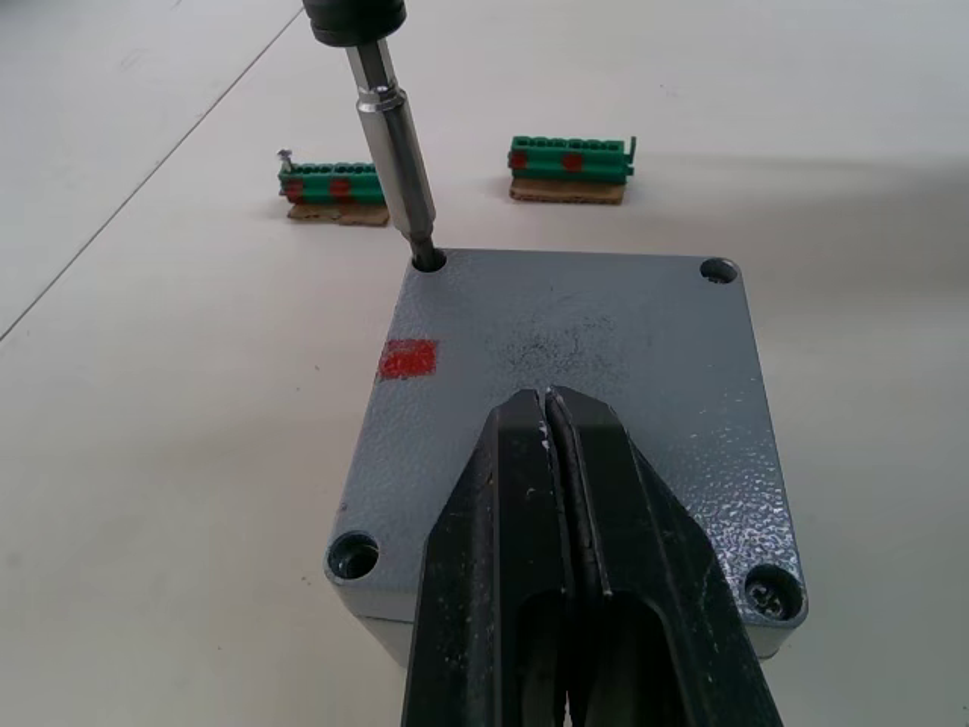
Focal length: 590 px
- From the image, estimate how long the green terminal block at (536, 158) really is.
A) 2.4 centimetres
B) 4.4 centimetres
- B
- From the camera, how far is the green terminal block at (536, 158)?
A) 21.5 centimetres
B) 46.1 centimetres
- A
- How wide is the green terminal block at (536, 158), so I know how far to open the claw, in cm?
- 1.4 centimetres
